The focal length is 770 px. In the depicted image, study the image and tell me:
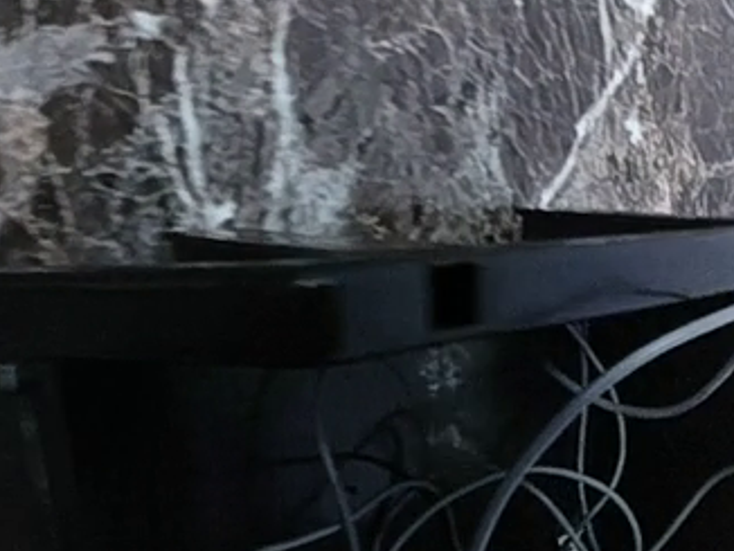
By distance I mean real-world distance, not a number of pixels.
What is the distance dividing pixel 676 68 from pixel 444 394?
13.6cm

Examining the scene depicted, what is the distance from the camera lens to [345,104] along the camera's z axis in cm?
16.3

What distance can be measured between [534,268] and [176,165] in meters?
0.081

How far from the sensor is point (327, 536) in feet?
0.539

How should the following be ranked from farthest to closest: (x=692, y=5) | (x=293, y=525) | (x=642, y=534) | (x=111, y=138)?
1. (x=692, y=5)
2. (x=642, y=534)
3. (x=293, y=525)
4. (x=111, y=138)

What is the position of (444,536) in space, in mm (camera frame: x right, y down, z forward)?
(19, 65, 183)

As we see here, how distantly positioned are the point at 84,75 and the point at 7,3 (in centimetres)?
2.0

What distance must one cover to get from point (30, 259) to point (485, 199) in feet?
0.353

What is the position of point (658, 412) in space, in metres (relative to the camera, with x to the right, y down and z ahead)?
(0.072, 0.034, 0.180)

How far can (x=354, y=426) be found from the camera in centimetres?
16.7

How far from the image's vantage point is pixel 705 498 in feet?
0.584

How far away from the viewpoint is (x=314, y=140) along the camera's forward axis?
15.9 cm

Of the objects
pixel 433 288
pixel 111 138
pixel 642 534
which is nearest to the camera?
pixel 433 288

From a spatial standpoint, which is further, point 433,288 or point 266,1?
point 266,1

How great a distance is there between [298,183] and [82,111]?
47mm

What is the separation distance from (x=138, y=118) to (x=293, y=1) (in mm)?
42

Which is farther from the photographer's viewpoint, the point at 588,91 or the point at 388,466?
the point at 588,91

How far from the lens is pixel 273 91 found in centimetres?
15.3

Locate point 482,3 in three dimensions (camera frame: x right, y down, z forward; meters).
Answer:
(0.029, -0.067, 0.182)

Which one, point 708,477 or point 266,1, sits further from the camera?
point 708,477

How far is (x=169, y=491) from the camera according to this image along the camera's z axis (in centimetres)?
14.3

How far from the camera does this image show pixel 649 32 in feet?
0.727

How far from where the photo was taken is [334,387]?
0.535 ft
